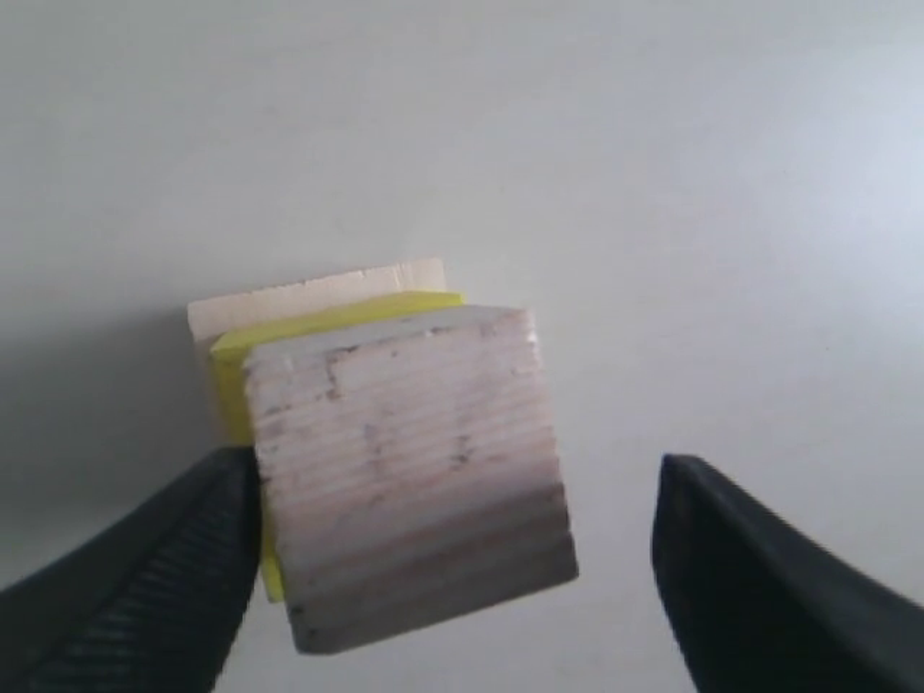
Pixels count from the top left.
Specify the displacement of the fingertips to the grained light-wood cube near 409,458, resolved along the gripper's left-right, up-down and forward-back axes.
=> left by 0.9 cm, up by 1.5 cm, back by 0.9 cm
